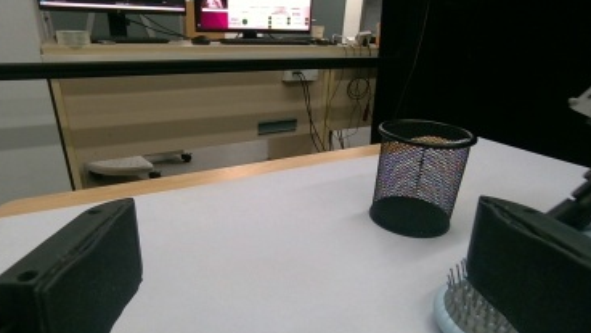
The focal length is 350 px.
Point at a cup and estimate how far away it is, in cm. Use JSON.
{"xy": [424, 145], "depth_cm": 30.6}
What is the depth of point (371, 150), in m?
0.652
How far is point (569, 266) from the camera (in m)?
0.063
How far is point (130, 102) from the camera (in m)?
1.346
